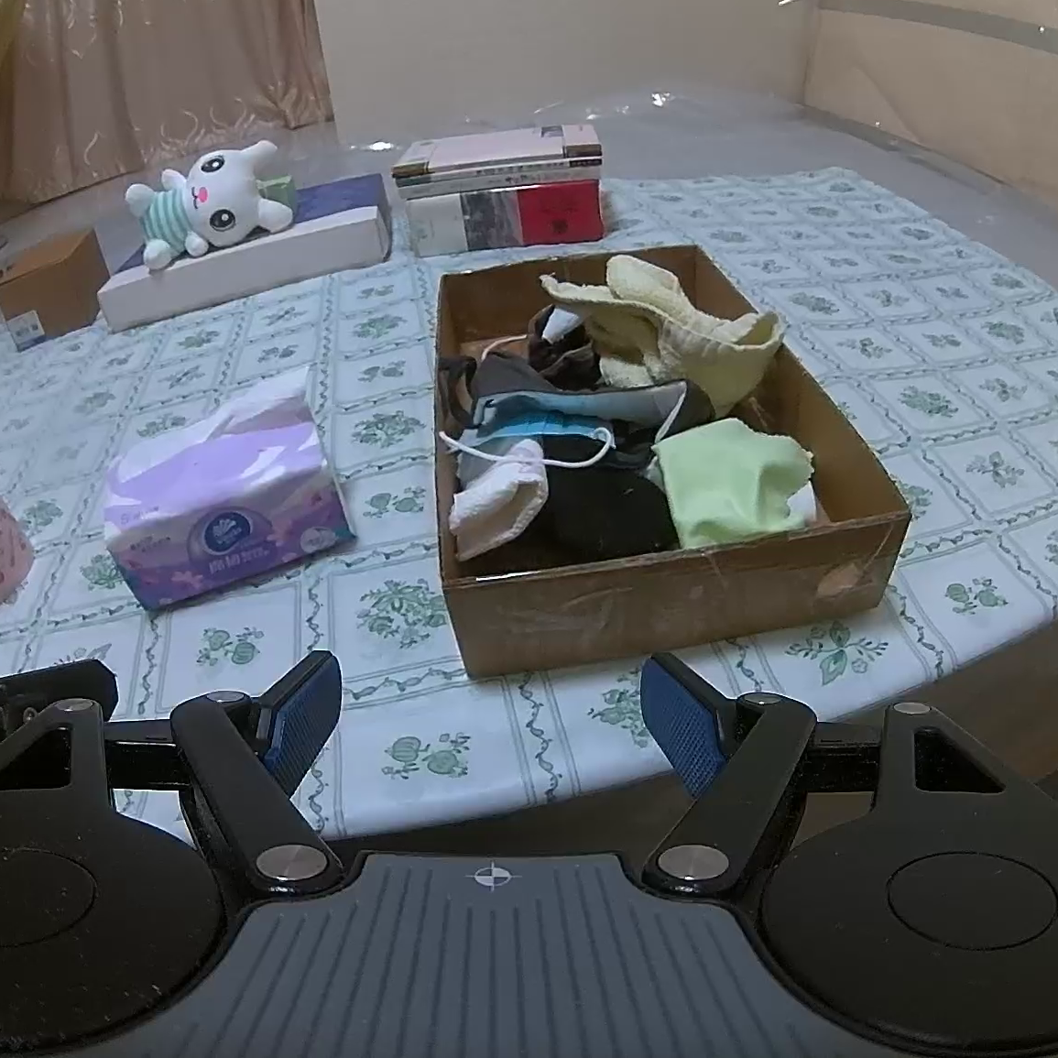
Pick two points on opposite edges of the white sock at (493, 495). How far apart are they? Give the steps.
Actual size ≈ 3.3 cm
Edge pixels: (476, 476), (524, 528)
Apparent size = √((524 - 476)² + (528 - 476)²) = 71 px
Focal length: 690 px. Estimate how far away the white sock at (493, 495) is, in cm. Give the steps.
Depth = focal length · actual size / apparent size = 690 · 3.3 / 71 = 32.1 cm
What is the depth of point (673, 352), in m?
0.376
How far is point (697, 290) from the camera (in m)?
0.534
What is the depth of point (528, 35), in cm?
131.4
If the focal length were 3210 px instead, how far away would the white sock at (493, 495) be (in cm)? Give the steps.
Depth = focal length · actual size / apparent size = 3210 · 3.3 / 71 = 149.2 cm
